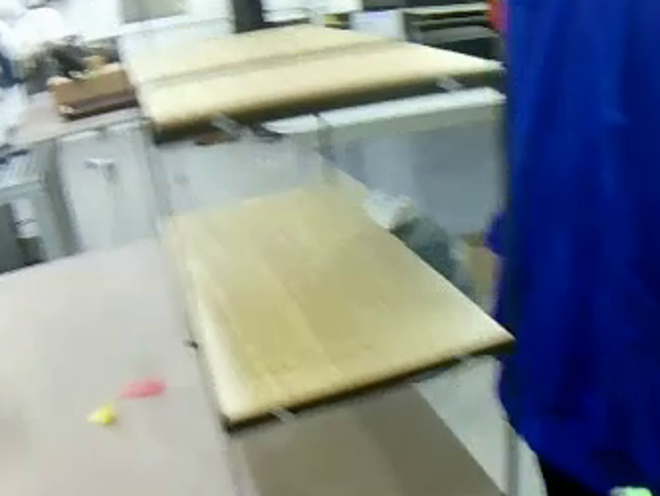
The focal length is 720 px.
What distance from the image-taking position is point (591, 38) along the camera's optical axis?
1.915 feet

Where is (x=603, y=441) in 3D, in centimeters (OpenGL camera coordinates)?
(28.8, -20.2, -69.6)

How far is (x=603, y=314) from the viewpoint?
649 mm

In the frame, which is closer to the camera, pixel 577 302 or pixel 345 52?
pixel 345 52

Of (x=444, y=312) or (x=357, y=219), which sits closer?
(x=444, y=312)

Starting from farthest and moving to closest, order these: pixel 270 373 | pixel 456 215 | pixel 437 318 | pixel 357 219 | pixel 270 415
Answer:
1. pixel 456 215
2. pixel 357 219
3. pixel 437 318
4. pixel 270 373
5. pixel 270 415

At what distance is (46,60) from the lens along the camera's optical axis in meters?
2.52

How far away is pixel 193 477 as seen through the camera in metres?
0.62

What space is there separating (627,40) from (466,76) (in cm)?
23.1

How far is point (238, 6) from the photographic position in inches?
263.45

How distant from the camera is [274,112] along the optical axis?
372mm

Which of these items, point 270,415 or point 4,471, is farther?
point 4,471

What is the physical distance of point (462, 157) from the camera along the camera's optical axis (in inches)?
169.74

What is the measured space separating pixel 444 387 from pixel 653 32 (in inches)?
73.01

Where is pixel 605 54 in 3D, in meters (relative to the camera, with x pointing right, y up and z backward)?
(0.233, 0.170, -0.568)

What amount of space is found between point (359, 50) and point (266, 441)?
36.8 cm

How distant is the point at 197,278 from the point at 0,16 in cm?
238.7

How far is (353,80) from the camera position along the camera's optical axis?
15.38 inches

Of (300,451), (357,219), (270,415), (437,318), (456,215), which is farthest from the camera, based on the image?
(456,215)

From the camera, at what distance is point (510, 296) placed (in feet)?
2.58

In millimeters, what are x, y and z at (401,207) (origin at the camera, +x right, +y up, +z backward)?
(235, 136, -2360)

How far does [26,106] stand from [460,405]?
212.9 centimetres

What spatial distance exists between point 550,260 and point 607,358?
11.4 centimetres
